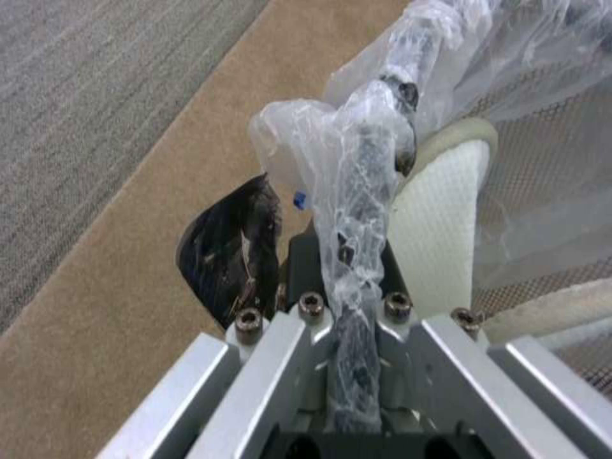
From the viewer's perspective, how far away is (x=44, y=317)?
0.38 meters

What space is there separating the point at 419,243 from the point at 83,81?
65.0 centimetres

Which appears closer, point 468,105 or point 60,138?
point 468,105

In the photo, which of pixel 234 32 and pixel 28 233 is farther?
pixel 234 32

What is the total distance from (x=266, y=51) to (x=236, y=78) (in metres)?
0.11

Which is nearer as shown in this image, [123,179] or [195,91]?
[123,179]

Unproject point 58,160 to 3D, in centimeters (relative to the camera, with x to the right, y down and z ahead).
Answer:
(-39.1, -8.3, 48.0)

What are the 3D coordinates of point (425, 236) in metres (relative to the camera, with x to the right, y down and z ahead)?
(0.061, 0.002, 0.156)

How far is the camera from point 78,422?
34.2 centimetres

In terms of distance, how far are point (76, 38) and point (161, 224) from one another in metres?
0.39

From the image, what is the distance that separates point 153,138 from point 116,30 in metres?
0.25

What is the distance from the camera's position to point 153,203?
47.9 centimetres

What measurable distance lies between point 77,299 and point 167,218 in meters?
0.14

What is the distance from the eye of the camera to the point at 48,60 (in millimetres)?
561

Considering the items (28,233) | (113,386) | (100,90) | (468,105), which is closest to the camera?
(468,105)

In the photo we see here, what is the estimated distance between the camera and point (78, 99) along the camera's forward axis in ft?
1.77

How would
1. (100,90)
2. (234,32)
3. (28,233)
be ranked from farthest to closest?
(234,32), (100,90), (28,233)

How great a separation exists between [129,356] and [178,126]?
12.30 inches

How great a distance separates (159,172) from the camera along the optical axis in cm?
50.6

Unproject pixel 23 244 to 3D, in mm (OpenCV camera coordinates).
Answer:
(-386, 14, 415)

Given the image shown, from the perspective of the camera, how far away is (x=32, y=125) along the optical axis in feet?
1.63

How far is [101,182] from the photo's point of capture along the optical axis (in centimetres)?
48.1

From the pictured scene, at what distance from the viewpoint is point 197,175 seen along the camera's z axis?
1.706 feet
